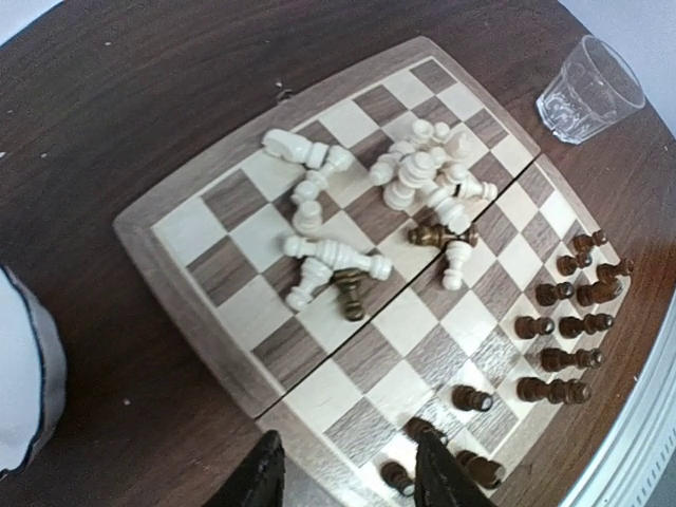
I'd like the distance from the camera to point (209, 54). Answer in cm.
24.8
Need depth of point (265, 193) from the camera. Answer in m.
0.203
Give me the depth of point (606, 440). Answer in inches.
9.3
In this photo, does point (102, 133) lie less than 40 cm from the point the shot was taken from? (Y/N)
Y
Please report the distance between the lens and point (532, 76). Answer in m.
0.320
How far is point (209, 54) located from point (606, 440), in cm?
48.5
